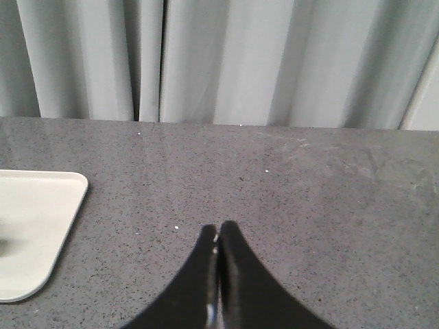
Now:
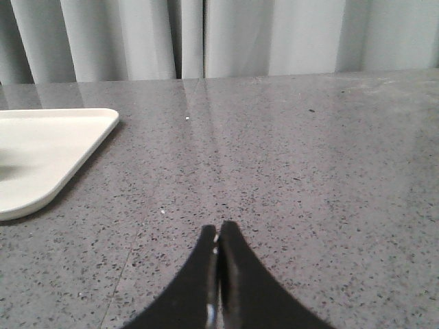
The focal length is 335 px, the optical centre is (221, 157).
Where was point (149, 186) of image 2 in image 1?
[117, 264]
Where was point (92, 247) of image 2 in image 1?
[81, 325]
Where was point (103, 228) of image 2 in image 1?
[87, 308]
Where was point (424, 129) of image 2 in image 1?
[314, 207]
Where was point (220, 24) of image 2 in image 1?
[174, 83]
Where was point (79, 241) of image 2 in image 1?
[72, 320]
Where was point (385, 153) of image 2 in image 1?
[283, 234]
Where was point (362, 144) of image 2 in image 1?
[270, 223]
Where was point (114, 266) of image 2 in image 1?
out of view
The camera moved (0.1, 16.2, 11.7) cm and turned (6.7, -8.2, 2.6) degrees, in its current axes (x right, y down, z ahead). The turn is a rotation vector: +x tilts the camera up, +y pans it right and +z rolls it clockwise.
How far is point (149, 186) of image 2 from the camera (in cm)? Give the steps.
Same point in image 1: (117, 264)
Lens distortion: small
With the camera's turn undone = (117, 264) rotated by (-6.7, 8.2, -2.6) degrees = (170, 308)
Disparity in y = 308 - 186 = 122 px
Pixels from centre = 308 - 157 = 151 px
Depth = (focal length * move down - pixels from centre * move ahead) / disparity = (335 * 16.2 - 151 * 11.7) / 122 = (5427 - 1766.7) / 122 = 3660.3 / 122 = 30.0 cm
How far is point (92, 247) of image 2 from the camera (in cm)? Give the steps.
Same point in image 1: (81, 325)
Lens distortion: small
With the camera's turn undone = (81, 325) rotated by (-6.7, 8.2, -2.6) degrees = (136, 373)
Disparity in y = 373 - 247 = 126 px
Pixels from centre = 373 - 157 = 216 px
Depth = (focal length * move down - pixels from centre * move ahead) / disparity = (335 * 16.2 - 216 * 11.7) / 126 = (5427 - 2527.2) / 126 = 2899.8 / 126 = 23.0 cm
